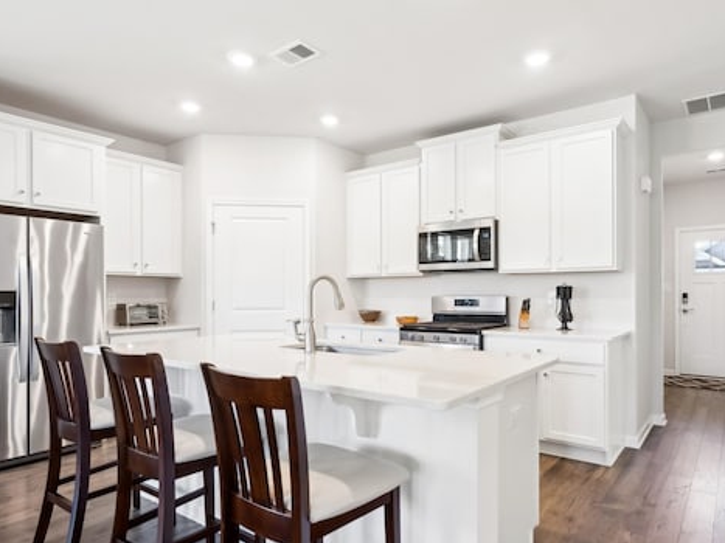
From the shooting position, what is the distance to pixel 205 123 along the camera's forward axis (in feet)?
14.9

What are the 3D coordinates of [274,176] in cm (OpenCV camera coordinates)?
(-84, -91, 491)

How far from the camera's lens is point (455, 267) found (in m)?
4.33

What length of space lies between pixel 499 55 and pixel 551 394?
2.30m

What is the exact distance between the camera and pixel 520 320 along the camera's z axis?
4.10 metres

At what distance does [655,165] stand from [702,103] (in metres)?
0.60

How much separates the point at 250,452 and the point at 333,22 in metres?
2.35

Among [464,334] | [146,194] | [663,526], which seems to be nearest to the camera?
[663,526]

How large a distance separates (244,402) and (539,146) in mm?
3322

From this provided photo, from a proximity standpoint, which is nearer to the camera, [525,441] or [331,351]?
[525,441]

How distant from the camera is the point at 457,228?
434 cm

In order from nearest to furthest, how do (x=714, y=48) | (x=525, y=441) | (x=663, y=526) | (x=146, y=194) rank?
(x=525, y=441), (x=663, y=526), (x=714, y=48), (x=146, y=194)

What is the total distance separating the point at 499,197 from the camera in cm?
412

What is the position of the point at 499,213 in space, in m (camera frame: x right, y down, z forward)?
(1.13, -0.48, 4.13)

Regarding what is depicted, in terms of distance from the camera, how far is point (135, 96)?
3.93m

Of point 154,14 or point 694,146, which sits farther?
point 694,146

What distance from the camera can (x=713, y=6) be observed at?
256 centimetres

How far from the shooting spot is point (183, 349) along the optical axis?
101 inches

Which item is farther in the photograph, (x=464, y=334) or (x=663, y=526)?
(x=464, y=334)

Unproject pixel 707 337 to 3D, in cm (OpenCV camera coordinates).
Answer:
(454, 87, 646)

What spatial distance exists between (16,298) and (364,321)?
2.93m

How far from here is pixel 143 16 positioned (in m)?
2.77

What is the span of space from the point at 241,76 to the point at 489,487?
307 centimetres
